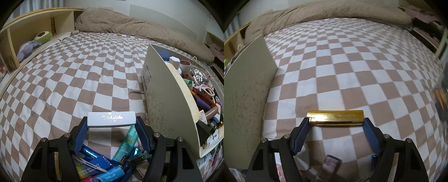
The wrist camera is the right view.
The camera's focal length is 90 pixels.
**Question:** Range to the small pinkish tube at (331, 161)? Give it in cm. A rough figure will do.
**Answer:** around 10 centimeters

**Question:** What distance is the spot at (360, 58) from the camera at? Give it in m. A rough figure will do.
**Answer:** around 0.22 meters

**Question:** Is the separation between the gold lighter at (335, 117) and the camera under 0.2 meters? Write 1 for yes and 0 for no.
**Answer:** 1

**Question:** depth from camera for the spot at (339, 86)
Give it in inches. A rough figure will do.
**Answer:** around 7 inches

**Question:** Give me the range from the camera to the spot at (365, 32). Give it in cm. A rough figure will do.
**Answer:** around 36 centimeters

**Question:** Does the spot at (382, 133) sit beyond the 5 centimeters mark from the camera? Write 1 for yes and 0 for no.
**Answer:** 1

